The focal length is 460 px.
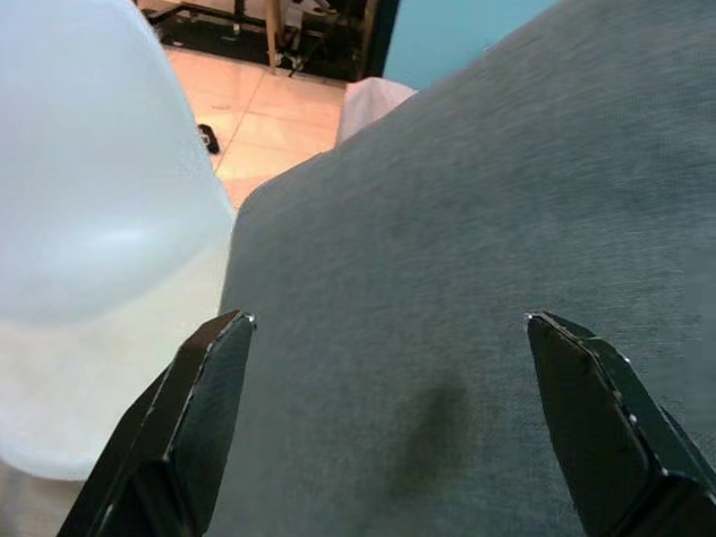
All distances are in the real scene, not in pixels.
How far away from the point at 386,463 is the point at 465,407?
37 millimetres

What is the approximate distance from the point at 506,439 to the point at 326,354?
9.0 cm

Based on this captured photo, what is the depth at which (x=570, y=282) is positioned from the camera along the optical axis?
136 mm

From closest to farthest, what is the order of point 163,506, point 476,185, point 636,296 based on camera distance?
point 163,506 → point 636,296 → point 476,185

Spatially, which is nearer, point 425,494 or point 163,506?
point 163,506

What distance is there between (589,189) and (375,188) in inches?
4.03

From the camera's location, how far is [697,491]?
63 mm

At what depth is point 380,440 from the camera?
165 mm

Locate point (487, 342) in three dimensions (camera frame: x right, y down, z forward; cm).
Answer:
(4.1, 2.4, 14.7)

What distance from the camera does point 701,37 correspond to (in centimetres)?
13.2

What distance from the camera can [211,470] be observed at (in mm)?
82

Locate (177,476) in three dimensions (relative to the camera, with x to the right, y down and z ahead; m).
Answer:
(-0.027, 0.031, 0.069)

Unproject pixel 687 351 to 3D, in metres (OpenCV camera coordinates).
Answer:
(0.080, 0.020, 0.111)

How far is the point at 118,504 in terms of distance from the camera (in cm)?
6.2

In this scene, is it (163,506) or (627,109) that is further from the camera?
(627,109)

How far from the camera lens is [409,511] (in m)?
0.146

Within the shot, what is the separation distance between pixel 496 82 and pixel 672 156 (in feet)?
0.273

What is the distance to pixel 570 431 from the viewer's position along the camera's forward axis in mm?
90

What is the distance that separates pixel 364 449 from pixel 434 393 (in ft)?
0.120

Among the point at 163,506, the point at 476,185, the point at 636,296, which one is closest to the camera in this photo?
the point at 163,506

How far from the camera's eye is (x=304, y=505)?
0.181 metres

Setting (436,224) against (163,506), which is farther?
(436,224)
